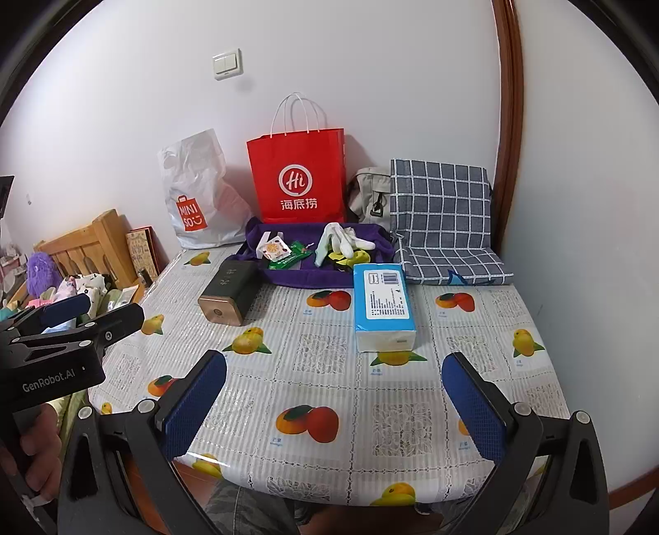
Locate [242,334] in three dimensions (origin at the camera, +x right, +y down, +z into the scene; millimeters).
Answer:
(-164, 97, 425)

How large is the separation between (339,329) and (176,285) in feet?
1.38

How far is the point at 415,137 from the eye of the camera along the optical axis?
0.60 m

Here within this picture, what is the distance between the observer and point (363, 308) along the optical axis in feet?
1.25

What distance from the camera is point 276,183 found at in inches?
23.62

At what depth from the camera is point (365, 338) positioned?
0.36 metres

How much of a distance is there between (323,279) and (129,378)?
17.18 inches

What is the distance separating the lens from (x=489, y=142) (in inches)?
22.55

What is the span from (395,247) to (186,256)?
572 millimetres

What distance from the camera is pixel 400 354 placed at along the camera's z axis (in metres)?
0.37

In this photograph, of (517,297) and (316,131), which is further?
(316,131)

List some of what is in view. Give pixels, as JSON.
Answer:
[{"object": "purple plush toy", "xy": [40, 268]}]

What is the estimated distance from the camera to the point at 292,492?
223mm

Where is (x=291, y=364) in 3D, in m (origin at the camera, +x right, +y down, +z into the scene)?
(-0.067, 0.129, 0.372)

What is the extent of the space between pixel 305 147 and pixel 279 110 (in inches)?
7.12

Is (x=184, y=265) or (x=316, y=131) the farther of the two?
(x=184, y=265)

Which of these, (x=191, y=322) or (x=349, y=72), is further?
(x=349, y=72)

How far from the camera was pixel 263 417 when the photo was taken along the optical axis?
30.4 cm
